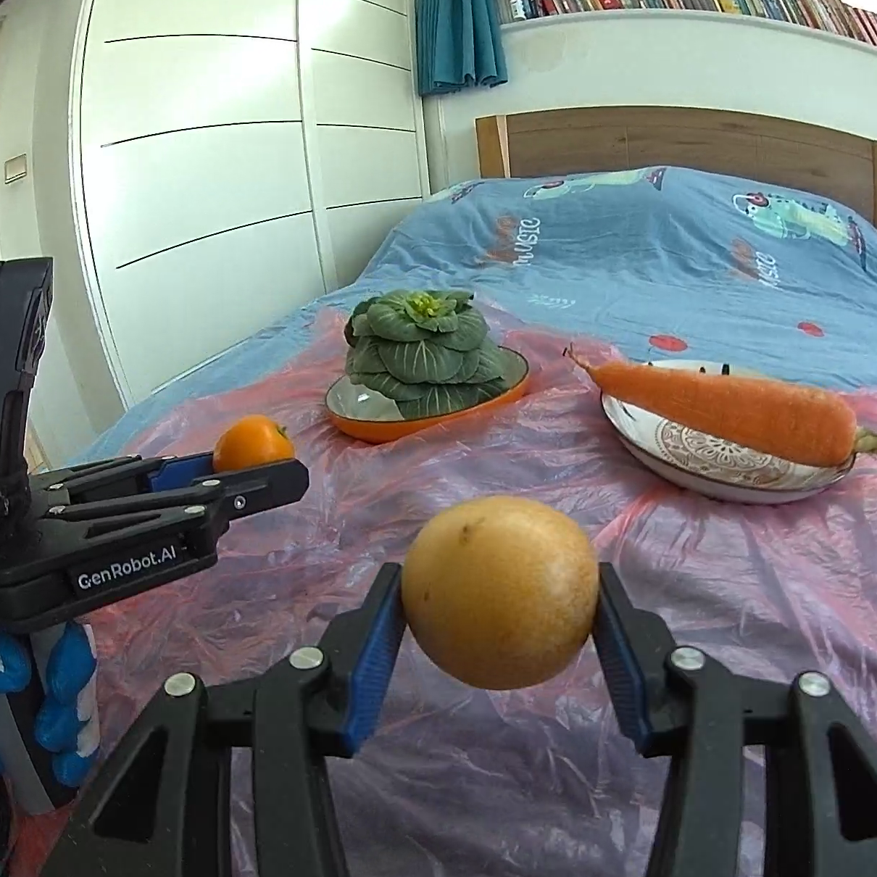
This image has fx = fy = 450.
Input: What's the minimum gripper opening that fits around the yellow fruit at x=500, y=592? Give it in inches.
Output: 2 in
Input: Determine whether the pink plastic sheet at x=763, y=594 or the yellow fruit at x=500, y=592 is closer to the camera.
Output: the yellow fruit
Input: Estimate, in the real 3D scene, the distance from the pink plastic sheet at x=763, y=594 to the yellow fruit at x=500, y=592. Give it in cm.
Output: 13 cm
